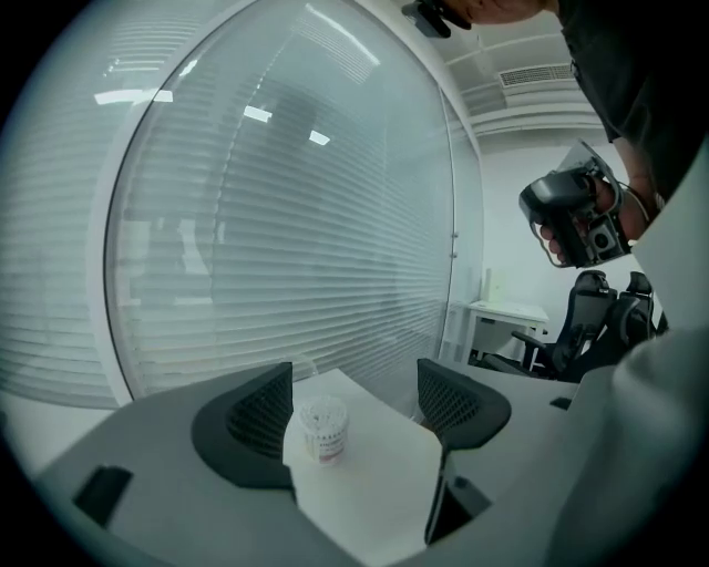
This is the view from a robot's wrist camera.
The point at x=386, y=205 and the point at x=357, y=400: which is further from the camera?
point at x=386, y=205
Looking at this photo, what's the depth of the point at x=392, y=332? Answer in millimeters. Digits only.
493
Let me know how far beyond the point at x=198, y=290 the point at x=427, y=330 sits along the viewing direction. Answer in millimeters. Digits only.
476
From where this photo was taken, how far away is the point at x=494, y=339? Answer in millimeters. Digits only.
1476
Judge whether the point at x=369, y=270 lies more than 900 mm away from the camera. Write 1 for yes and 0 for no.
0
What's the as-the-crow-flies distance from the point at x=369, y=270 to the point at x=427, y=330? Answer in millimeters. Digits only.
439
